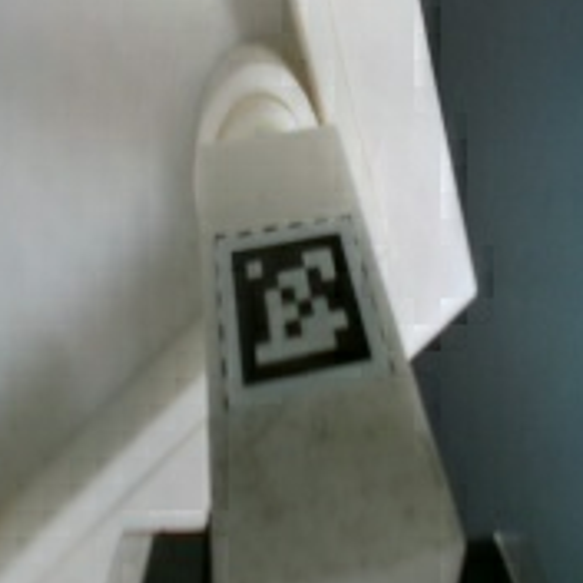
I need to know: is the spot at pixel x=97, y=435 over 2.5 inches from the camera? Yes.
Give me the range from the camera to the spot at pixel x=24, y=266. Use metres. 0.152 metres.
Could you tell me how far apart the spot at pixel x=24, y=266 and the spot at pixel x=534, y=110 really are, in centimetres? 16.1 centimetres.
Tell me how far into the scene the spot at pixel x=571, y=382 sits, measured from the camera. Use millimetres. 196 millimetres.
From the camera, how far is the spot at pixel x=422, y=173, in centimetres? 13.7 centimetres.
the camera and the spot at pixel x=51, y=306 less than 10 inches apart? Yes.
